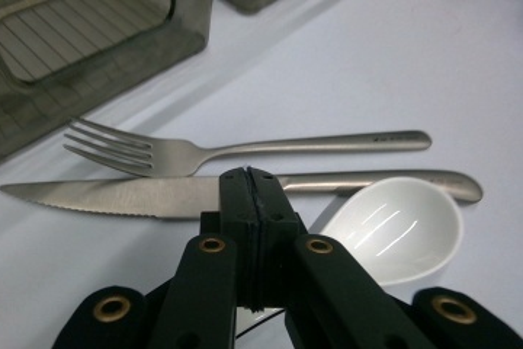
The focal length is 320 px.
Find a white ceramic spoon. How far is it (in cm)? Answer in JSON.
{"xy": [397, 224], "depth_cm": 14.7}
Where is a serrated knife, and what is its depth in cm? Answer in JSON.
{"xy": [121, 197], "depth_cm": 14.3}
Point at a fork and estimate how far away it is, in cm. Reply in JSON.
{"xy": [201, 153], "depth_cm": 16.3}
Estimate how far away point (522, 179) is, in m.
0.18
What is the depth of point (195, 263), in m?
0.06
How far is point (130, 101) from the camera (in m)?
0.18
